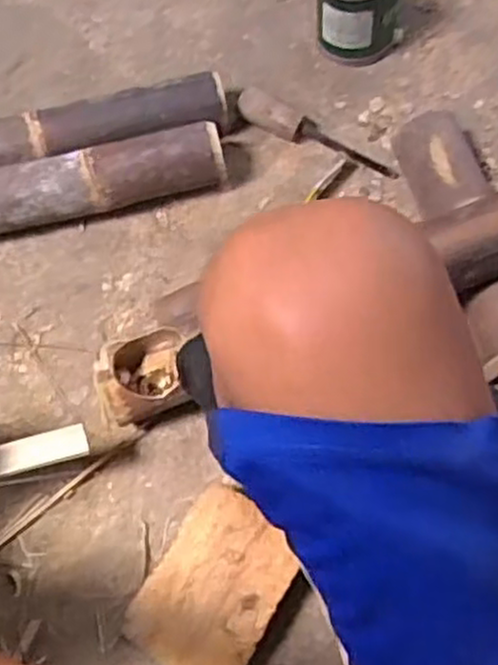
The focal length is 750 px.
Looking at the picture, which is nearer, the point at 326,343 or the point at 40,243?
the point at 326,343

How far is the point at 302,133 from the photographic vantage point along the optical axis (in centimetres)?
90.3

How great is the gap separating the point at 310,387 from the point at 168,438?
50.0cm

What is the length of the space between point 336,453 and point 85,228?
624 millimetres

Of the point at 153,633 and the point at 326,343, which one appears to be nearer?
the point at 326,343

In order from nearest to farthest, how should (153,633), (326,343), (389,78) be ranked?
(326,343)
(153,633)
(389,78)

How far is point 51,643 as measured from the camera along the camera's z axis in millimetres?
703

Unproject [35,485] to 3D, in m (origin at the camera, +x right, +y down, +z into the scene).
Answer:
(-0.218, 0.154, 0.761)

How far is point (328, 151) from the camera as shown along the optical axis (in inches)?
35.42

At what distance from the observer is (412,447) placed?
12.09 inches

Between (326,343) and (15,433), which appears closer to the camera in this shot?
(326,343)

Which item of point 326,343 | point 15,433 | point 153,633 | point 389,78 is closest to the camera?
point 326,343

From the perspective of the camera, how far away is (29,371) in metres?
0.81

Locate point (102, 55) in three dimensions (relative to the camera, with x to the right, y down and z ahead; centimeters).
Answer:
(-19.8, -37.3, 98.3)

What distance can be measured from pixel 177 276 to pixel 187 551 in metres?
0.30

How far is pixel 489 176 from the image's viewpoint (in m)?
0.89

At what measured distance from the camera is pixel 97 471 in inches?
30.26

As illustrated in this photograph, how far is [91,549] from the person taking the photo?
29.27 inches

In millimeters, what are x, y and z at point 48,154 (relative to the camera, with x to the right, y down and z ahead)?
(-234, -207, 849)

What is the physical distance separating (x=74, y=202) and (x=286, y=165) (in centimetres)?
25.6

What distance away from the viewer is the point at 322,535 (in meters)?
0.34

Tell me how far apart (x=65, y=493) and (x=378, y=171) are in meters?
0.51

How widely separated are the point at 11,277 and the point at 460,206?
50.3 cm
